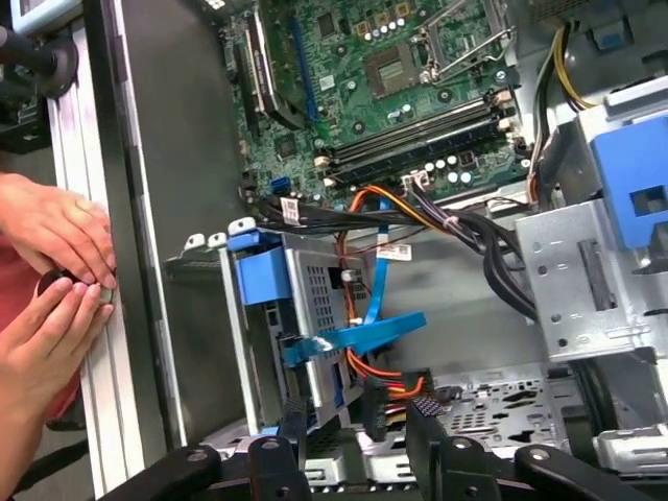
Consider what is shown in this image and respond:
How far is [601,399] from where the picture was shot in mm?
174

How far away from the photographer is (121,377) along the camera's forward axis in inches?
18.82

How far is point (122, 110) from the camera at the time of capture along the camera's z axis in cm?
25.7

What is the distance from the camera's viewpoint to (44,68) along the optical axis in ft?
1.743

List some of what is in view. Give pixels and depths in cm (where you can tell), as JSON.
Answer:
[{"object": "blue cable", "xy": [365, 329]}, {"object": "disk", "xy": [314, 303], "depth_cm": 24.9}]

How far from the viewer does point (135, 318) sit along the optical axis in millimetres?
239

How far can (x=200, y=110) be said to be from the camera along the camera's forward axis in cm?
35.2

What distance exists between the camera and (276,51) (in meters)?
0.329

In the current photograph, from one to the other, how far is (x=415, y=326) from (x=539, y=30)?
235 millimetres

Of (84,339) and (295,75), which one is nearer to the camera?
(295,75)

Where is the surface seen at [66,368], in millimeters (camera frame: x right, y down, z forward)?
(-305, 129, 469)

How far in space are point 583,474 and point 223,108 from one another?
39.3 cm

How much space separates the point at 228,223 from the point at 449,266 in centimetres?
19.0

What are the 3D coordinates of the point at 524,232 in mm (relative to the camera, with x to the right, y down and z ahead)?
(81, -10, 174)

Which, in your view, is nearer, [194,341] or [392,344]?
[194,341]

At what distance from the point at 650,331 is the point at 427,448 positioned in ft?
0.346

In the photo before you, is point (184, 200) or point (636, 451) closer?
point (636, 451)

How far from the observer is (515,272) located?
0.231 metres
